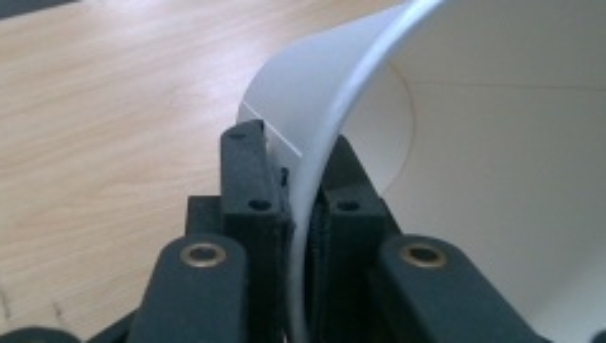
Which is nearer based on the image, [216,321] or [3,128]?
[216,321]

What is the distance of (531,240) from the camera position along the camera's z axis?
17.4 cm

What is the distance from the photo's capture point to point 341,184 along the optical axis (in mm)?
88

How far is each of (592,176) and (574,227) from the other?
0.049 ft

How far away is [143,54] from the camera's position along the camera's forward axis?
0.41 m

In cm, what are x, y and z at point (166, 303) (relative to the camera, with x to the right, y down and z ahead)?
(-1.6, 1.5, 6.3)

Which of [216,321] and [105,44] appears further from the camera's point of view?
[105,44]

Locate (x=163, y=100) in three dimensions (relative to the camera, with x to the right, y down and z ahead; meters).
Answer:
(-0.098, -0.050, 0.375)

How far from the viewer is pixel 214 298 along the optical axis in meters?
0.07

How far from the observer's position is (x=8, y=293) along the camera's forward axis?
0.25 meters

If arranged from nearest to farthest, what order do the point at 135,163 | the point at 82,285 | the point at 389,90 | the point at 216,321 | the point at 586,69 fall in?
the point at 216,321 → the point at 586,69 → the point at 389,90 → the point at 82,285 → the point at 135,163

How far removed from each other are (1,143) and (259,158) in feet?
0.96

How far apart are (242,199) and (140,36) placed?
1.281ft

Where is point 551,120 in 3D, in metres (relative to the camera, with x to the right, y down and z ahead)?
(0.069, -0.015, 0.166)

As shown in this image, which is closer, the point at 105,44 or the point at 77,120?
the point at 77,120

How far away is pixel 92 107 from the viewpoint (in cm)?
36.1

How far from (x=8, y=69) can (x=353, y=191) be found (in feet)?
1.26

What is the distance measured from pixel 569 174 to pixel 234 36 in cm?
33.1

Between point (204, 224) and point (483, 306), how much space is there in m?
0.04

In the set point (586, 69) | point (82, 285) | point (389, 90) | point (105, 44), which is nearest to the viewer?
point (586, 69)

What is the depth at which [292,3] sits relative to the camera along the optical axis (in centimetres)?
50.1

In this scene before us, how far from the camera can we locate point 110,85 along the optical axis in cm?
38.2

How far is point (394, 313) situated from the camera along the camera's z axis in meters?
0.07
